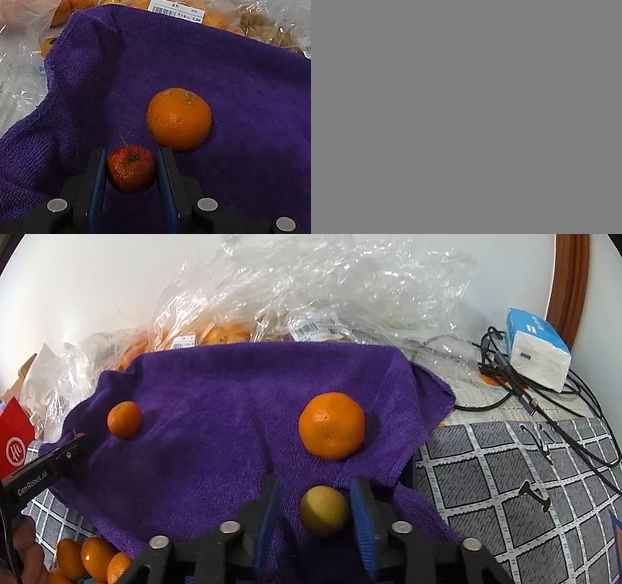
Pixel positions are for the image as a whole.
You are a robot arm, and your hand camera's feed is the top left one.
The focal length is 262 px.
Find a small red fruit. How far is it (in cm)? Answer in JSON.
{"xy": [131, 170], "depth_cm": 10.3}
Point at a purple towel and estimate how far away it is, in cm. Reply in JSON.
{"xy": [283, 91], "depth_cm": 23.2}
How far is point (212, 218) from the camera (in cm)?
6.9
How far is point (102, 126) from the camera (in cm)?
16.2
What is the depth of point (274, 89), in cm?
23.2
